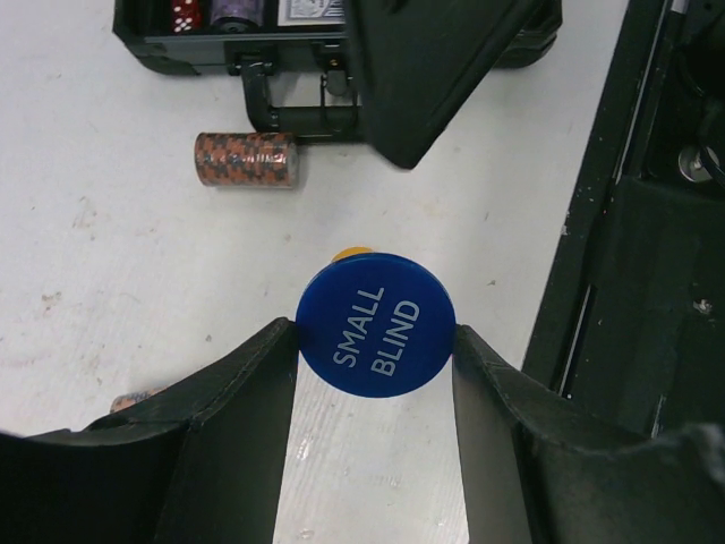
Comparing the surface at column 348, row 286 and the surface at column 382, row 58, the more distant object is the surface at column 348, row 286.
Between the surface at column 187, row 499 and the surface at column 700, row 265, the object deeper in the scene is the surface at column 700, row 265.
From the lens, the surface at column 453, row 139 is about 37.7 cm away.
